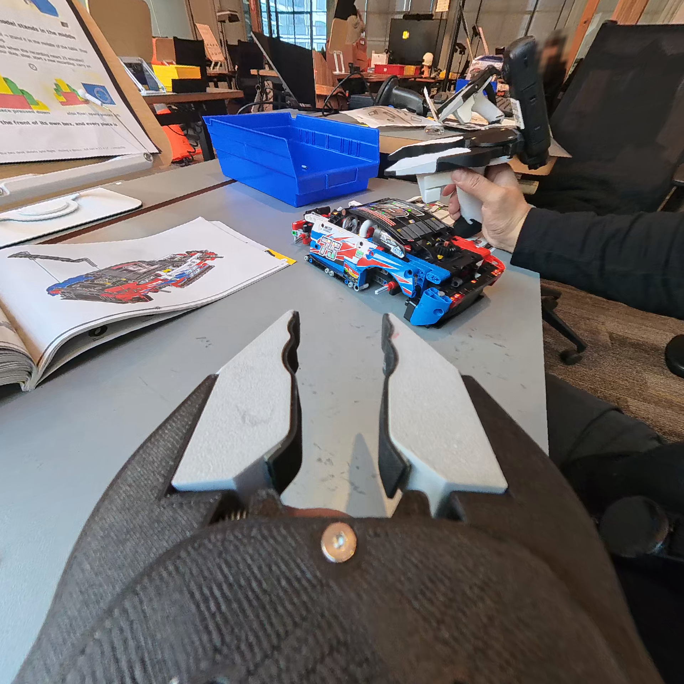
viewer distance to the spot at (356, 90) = 137.6 cm
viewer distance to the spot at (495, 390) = 22.8 cm
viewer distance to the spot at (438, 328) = 28.0 cm
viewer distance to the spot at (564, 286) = 165.3 cm
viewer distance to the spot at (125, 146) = 40.9 cm
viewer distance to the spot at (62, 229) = 40.2 cm
